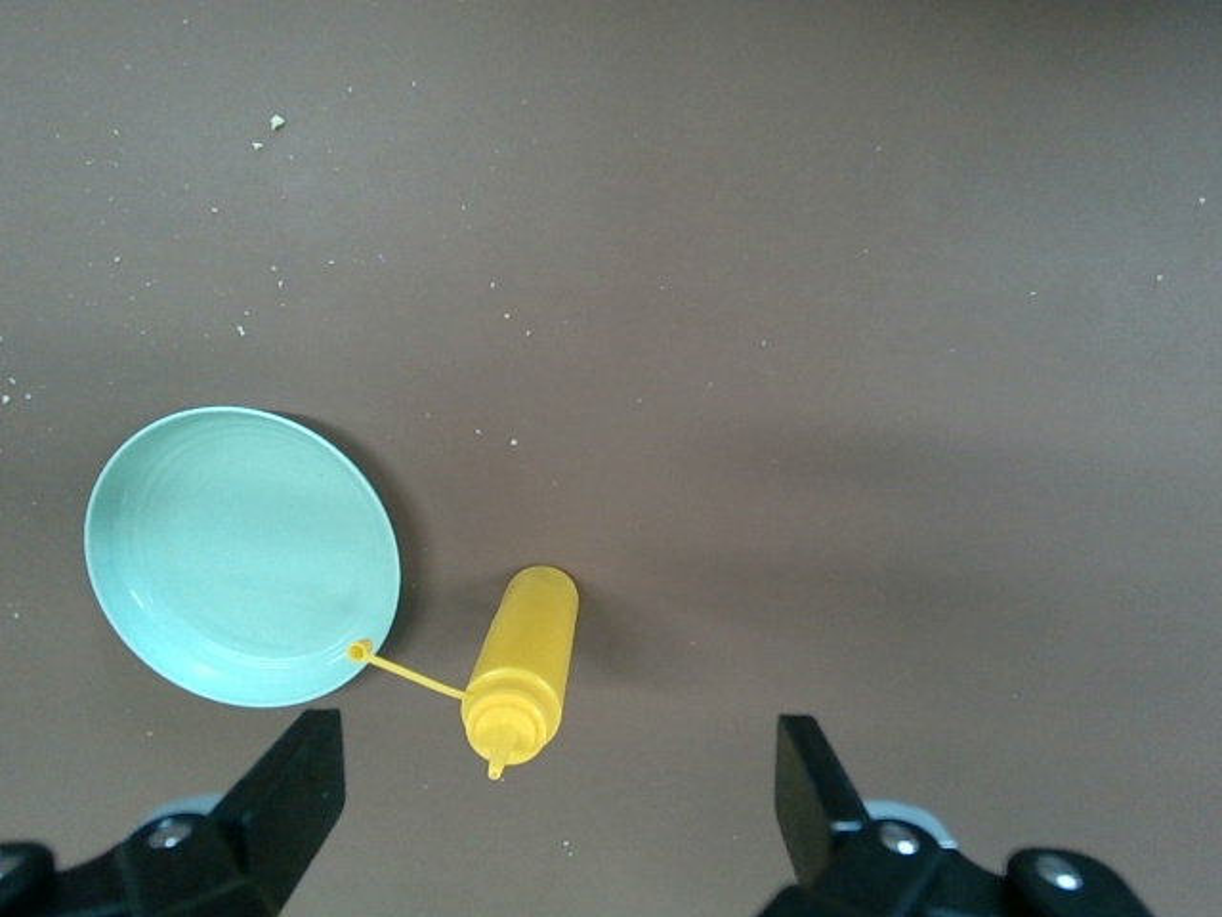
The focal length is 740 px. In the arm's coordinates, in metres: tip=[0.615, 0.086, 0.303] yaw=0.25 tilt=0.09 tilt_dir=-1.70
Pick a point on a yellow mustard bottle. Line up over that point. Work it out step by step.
Yellow mustard bottle: at (520, 677)
Going straight down, the gripper lands at: (609, 461)
Offset right in the image ≈ -0.038 m
Offset up in the image ≈ -0.078 m
Image right, in the arm's axes = (cos(yaw), sin(yaw)) = (cos(0.25), sin(0.25)) = (0.969, 0.247)
Image up, in the arm's axes = (-sin(yaw), cos(yaw)) = (-0.247, 0.969)
Move = offset right * image right + offset up * image up = -0.038 * (0.969, 0.247) + (-0.078) * (-0.247, 0.969) = (-0.018, -0.085) m
Goal = tip + move = (0.615, 0.086) + (-0.018, -0.085) = (0.597, 0.001) m
Distance to move = sqrt((-0.018)^2 + (-0.085)^2) = 0.087 m
Lined up already (within 0.02 m)? 0.087 >= 0.02, so no
